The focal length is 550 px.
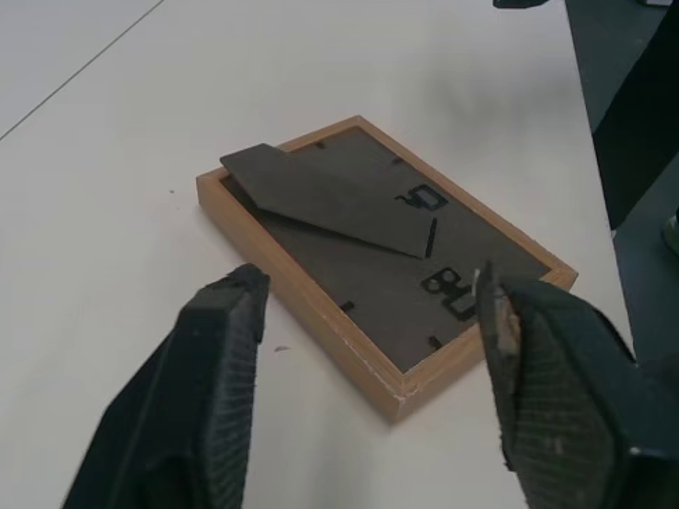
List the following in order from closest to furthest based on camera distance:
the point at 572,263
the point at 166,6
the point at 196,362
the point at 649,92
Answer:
the point at 196,362 < the point at 572,263 < the point at 166,6 < the point at 649,92

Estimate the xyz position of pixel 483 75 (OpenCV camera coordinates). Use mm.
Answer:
(117, -146, 443)

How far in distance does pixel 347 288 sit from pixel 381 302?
0.016m

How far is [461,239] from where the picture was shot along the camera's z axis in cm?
27.0

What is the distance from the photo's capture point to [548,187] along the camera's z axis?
13.69 inches

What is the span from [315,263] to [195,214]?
9.2 cm

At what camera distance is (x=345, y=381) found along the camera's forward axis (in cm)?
23.8

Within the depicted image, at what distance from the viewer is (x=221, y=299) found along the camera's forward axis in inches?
3.21

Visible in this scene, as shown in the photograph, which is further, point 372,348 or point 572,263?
point 572,263

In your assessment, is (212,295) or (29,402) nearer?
(212,295)

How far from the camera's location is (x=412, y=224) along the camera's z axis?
0.268 m

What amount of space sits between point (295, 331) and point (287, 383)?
0.028 m

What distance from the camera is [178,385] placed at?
66 mm

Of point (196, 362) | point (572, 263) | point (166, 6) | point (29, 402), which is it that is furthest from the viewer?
point (166, 6)

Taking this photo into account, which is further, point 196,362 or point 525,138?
point 525,138

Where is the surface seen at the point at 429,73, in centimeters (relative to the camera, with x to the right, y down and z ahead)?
(7.2, -14.7, 44.0)

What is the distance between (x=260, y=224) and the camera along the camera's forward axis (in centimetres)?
26.4

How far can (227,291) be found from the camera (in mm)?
87

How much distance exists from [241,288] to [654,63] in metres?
0.996

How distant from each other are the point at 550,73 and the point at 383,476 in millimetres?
374

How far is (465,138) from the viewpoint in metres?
0.379

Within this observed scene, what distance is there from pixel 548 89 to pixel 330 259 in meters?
0.282

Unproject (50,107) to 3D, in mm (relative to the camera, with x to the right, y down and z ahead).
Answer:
(-199, -101, 366)
